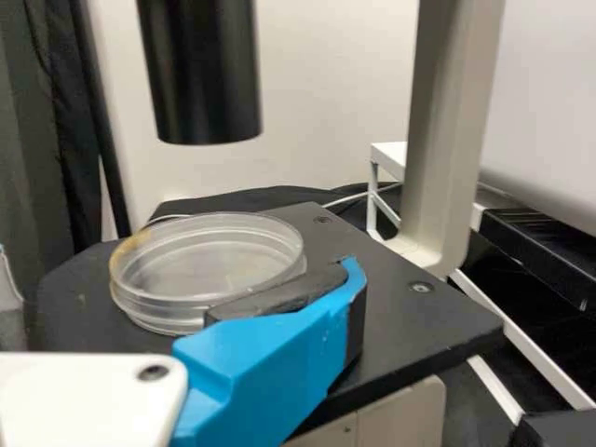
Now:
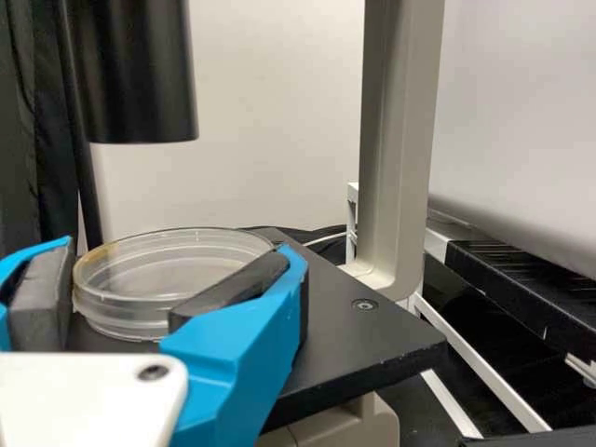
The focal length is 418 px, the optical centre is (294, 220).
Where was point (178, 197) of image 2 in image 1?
[197, 157]
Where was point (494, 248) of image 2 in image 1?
[530, 216]
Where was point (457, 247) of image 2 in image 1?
[494, 217]
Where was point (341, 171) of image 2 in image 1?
[363, 127]
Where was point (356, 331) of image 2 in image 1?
[416, 317]
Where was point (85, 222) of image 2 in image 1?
[107, 183]
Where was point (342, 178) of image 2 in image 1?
[363, 133]
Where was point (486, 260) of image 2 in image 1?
[525, 231]
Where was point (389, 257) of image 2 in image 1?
[435, 236]
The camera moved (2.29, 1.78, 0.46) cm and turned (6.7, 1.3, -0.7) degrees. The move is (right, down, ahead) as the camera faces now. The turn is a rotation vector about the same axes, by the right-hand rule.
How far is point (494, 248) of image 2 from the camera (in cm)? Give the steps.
Same point in image 1: (530, 216)
Lens distortion: small
Without the rotation = (530, 216) rotated by (-6.7, -1.3, 0.7) degrees = (519, 268)
Parallax in x = 519 - 494 = 25 px
Pixels from centre = 519 - 294 = 225 px
Depth = (focal length × move right - pixels from centre × move ahead) / parallax = (418 × 2.29 - 225 × 0.46) / 25 = (957.22 - 103.5) / 25 = 853.72 / 25 = 34.1 cm
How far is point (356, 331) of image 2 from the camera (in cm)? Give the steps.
Same point in image 1: (416, 317)
Lens distortion: small
Without the rotation = (416, 317) rotated by (-6.7, -1.3, 0.7) degrees = (408, 371)
Parallax in x = 408 - 356 = 52 px
Pixels from centre = 408 - 294 = 114 px
Depth = (focal length × move right - pixels from centre × move ahead) / parallax = (418 × 2.29 - 114 × 0.46) / 52 = (957.22 - 52.44) / 52 = 904.78 / 52 = 17.4 cm
